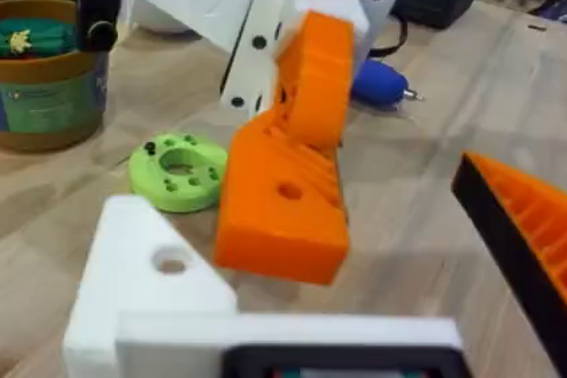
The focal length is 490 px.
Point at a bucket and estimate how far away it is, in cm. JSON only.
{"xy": [27, 77], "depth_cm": 39.1}
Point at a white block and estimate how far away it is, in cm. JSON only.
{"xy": [158, 284], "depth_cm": 12.6}
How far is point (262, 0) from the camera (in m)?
0.250
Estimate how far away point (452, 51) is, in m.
0.699
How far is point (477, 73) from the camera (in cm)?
64.9
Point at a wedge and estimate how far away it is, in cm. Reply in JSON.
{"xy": [286, 169], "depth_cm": 16.4}
